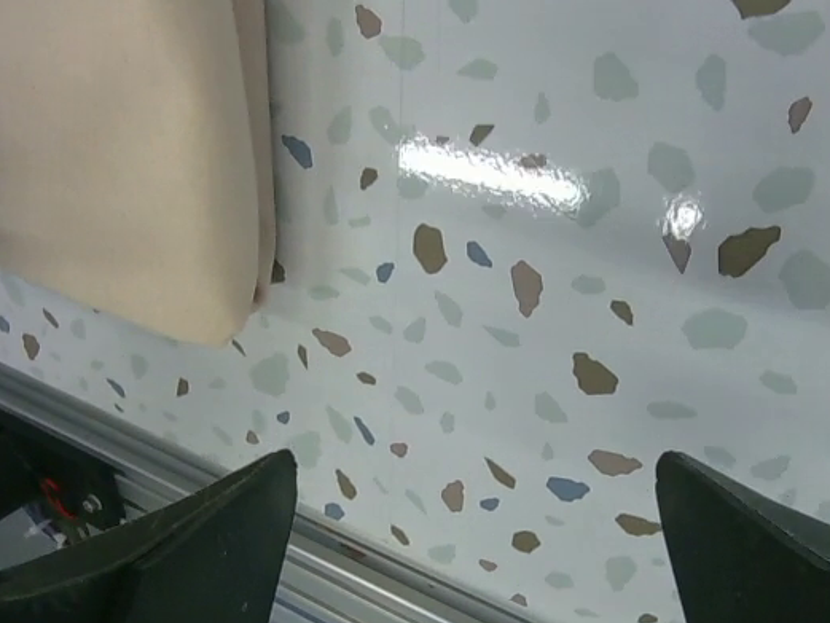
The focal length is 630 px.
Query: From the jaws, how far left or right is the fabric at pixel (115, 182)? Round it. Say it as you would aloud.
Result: Left by thirteen centimetres.
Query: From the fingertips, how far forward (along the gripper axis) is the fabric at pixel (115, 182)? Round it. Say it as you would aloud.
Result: Eleven centimetres.
